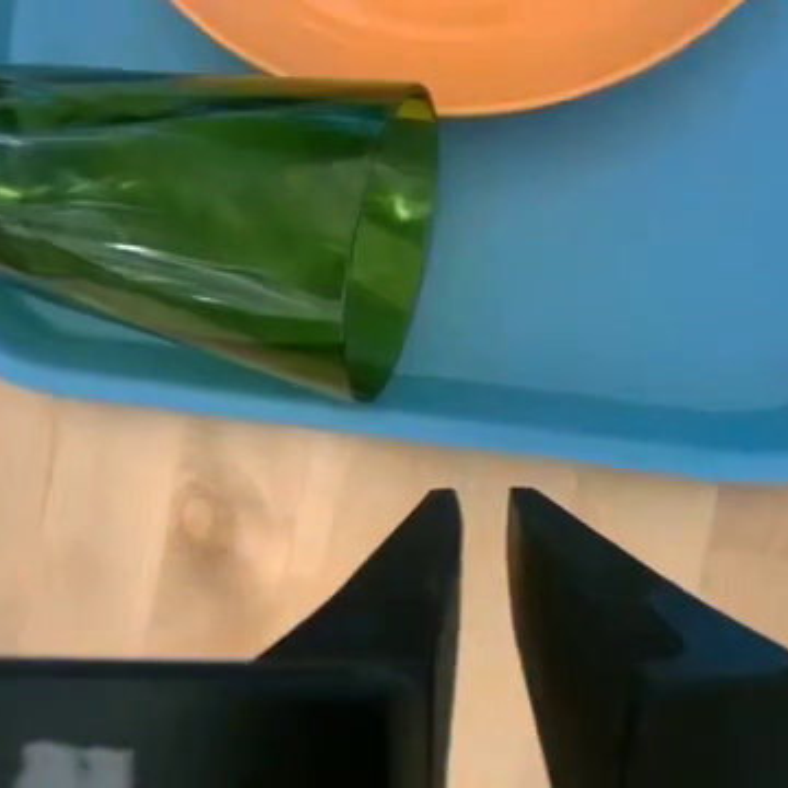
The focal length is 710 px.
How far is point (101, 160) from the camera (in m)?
0.19
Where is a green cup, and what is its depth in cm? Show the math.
Position in the image: (143, 209)
Edge pixels: (131, 327), (146, 73)
Size in the image = √((146 − 131)² + (327 − 73)²) = 254 px
Actual size ≈ 7.2 cm
Depth = focal length × actual size / size in the image = 710 × 7.2 / 254 = 20.1 cm
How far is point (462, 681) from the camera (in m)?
0.26
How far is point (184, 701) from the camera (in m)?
0.04
